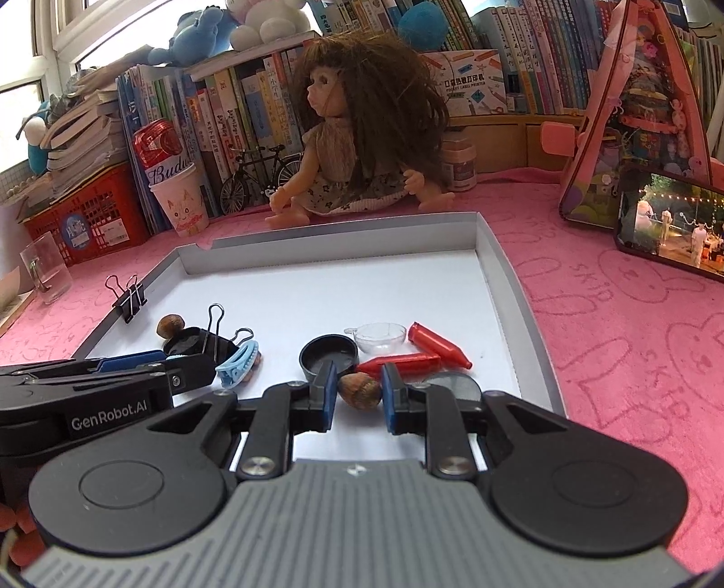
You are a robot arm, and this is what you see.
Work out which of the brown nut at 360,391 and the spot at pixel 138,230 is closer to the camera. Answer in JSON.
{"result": "brown nut at 360,391"}
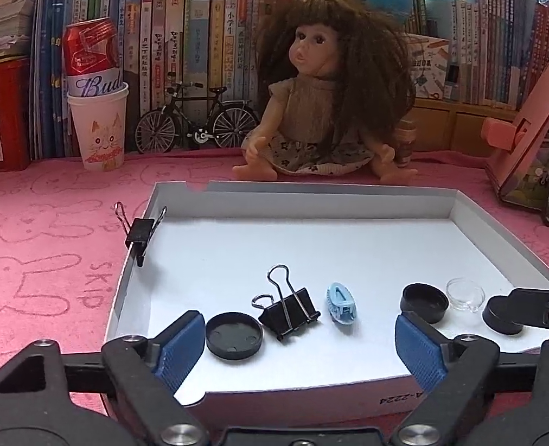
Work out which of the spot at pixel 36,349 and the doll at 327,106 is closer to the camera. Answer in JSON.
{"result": "spot at pixel 36,349"}
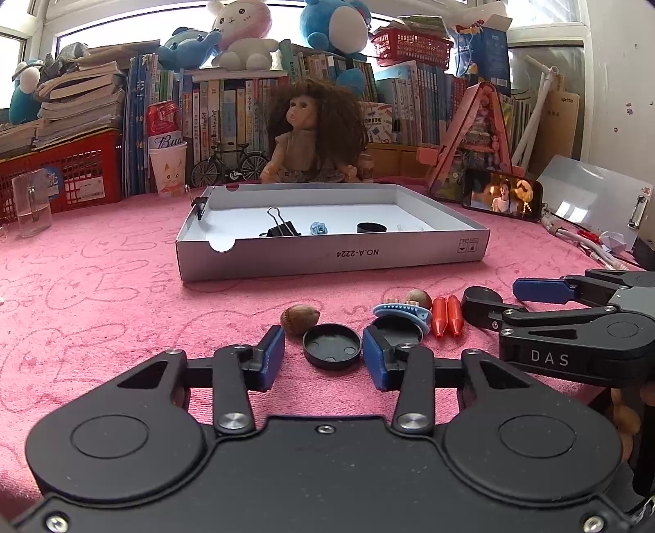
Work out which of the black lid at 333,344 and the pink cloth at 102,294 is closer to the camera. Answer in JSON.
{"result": "black lid"}
